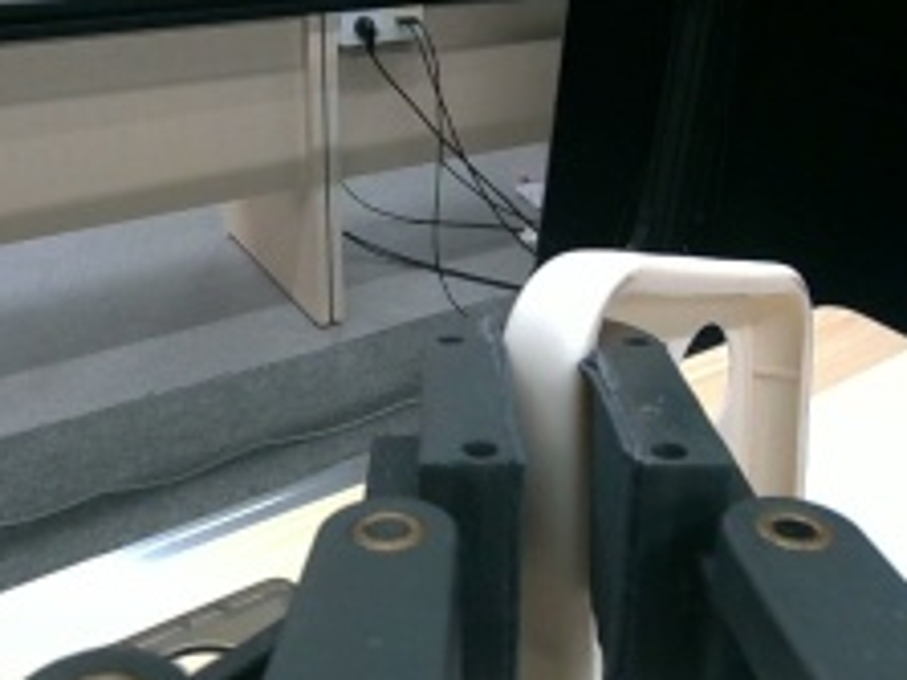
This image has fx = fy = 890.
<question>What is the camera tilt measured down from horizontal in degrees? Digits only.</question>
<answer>31</answer>
